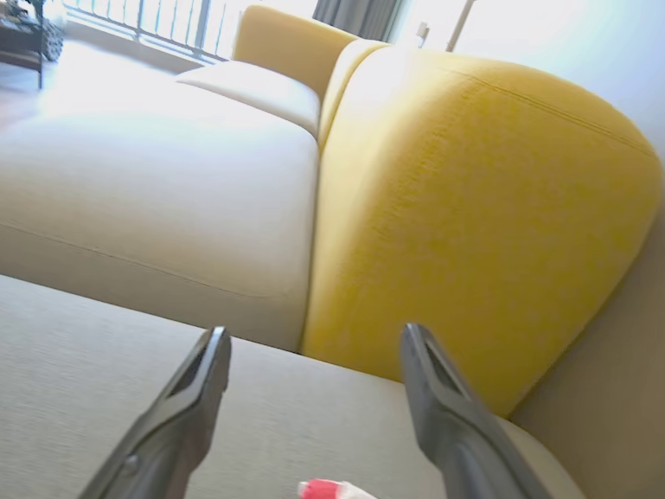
<question>Is the gap between the camera and the spot at pixel (29, 79) smaller than 40 inches? Return a boolean.</question>
<answer>false</answer>
<question>What is the distance between the camera and the yellow back cushion at pixel (472, 214)? No need to be exact.</question>
<answer>18 inches</answer>
<question>Give the depth of the spot at pixel (184, 466) relative to the camera. No need to be exact.</question>
<answer>3 inches</answer>
<question>Please compute the straight-line distance between the yellow back cushion at pixel (472, 214) and the spot at pixel (29, 79). No need to be exact.</question>
<answer>96 inches</answer>
<question>Of the spot at pixel (617, 458) and the spot at pixel (626, 47), which is a longer way from the camera?</question>
<answer>the spot at pixel (626, 47)</answer>
<question>What's the depth to the spot at pixel (539, 283)? No need to be exact.</question>
<answer>19 inches</answer>
